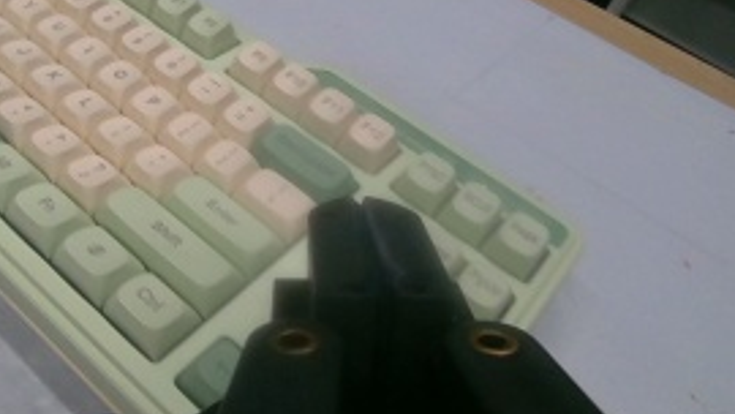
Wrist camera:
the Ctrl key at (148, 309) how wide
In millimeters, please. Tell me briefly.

The span of the Ctrl key at (148, 309) from edge to edge is 22 millimeters.

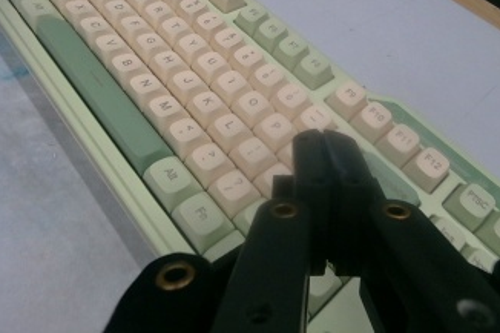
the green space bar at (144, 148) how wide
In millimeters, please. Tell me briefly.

The span of the green space bar at (144, 148) from edge to edge is 17 millimeters.

